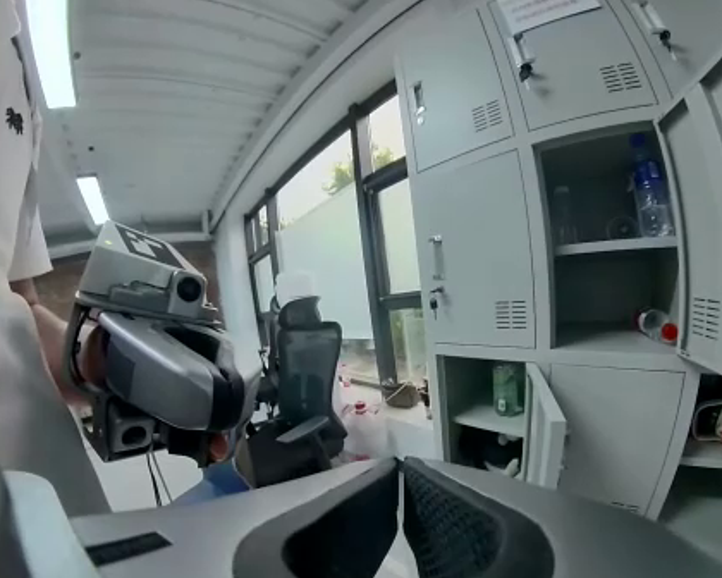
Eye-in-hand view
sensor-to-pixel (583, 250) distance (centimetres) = 41.1
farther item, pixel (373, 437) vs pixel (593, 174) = pixel (373, 437)
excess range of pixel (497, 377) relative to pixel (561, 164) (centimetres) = 13.6
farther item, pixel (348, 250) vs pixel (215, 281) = pixel (215, 281)
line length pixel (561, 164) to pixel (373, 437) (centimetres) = 148.9
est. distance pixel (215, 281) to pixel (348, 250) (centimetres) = 332.9
